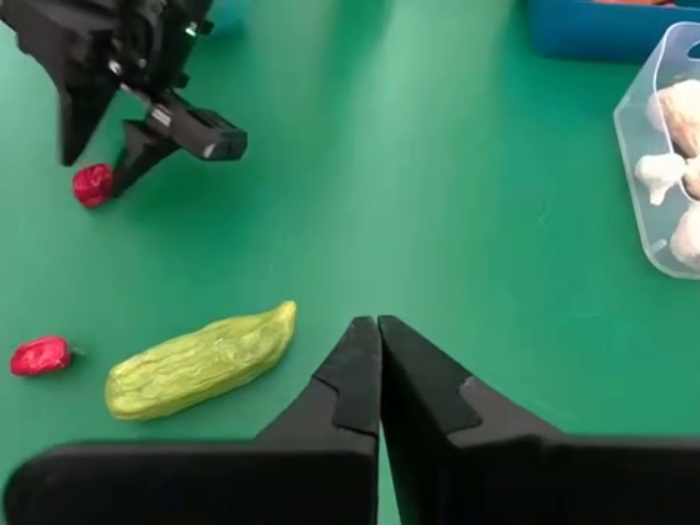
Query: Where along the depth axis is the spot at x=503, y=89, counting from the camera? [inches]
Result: 18.4
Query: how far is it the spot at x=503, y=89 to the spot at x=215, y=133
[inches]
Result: 11.8
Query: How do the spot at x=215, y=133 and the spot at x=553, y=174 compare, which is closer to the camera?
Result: spot at x=215, y=133
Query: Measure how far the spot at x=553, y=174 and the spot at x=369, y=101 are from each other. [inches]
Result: 7.0
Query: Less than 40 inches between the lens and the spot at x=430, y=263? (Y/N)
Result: Y
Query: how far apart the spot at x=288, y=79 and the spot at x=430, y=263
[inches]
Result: 8.9
